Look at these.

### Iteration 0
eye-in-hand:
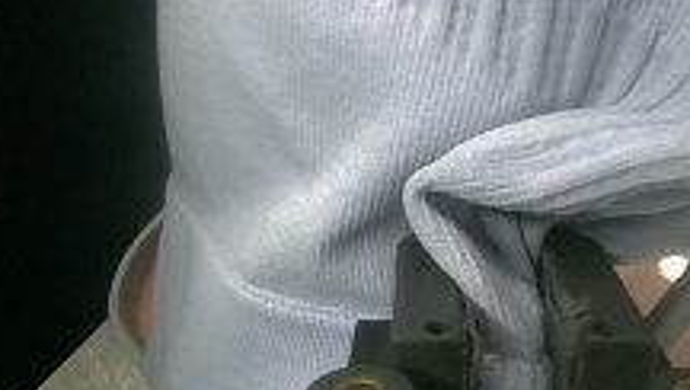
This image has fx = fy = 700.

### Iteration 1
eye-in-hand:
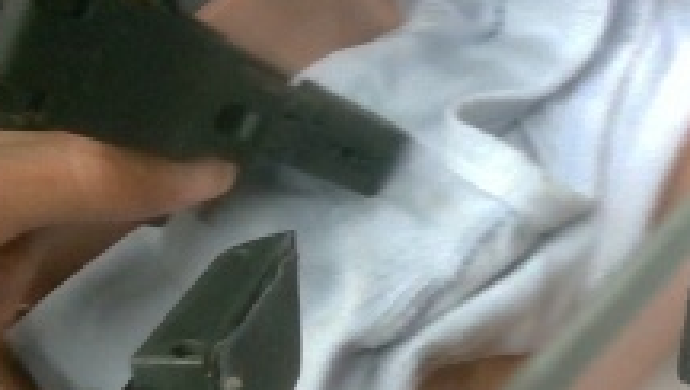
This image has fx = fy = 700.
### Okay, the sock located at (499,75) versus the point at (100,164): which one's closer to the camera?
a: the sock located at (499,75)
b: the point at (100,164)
b

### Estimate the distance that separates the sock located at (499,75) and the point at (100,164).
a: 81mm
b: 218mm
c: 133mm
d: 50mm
c

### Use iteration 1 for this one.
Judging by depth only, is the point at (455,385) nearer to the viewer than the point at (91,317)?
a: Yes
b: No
a

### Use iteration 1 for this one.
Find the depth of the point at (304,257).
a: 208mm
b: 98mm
a

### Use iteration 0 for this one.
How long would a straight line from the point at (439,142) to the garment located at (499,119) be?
9mm

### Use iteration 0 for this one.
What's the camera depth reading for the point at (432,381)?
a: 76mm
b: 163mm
a

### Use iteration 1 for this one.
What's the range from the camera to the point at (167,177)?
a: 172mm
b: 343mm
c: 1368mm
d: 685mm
a

